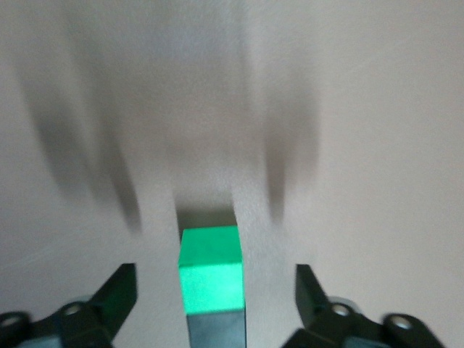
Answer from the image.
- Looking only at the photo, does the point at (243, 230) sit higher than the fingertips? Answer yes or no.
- Yes.
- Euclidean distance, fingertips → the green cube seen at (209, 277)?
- 24 mm.
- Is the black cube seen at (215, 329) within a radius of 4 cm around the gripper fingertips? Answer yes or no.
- Yes.
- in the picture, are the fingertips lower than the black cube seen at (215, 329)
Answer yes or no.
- No.
